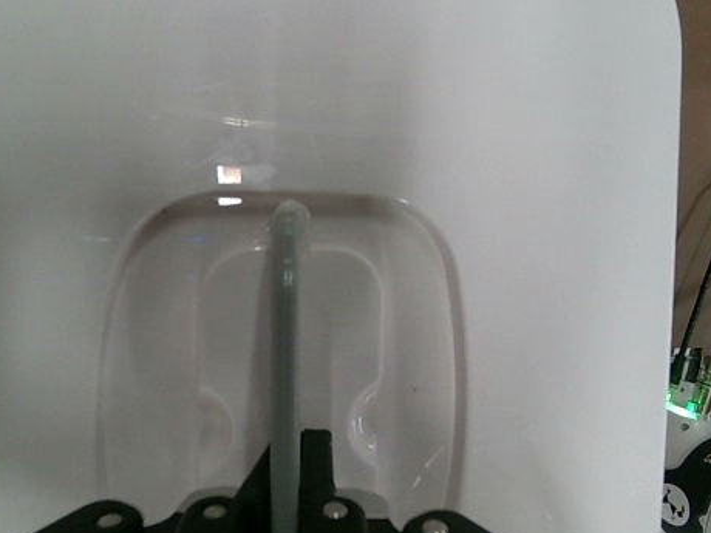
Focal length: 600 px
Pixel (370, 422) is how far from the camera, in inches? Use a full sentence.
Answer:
Pixel (370, 422) is at a depth of 9.0 inches.
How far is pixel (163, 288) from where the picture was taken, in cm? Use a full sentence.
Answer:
Seen from the camera, pixel (163, 288) lies at a depth of 19.7 centimetres.
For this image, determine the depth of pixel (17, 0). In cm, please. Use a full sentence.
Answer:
Relative to the camera, pixel (17, 0) sits at a depth of 17.7 centimetres.
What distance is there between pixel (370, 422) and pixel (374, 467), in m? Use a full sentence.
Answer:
Going straight from pixel (370, 422) to pixel (374, 467) covers 0.017 metres.
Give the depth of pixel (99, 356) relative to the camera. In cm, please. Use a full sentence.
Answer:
The z-distance from the camera to pixel (99, 356) is 19.3 centimetres.
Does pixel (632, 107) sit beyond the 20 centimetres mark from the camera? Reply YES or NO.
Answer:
YES.
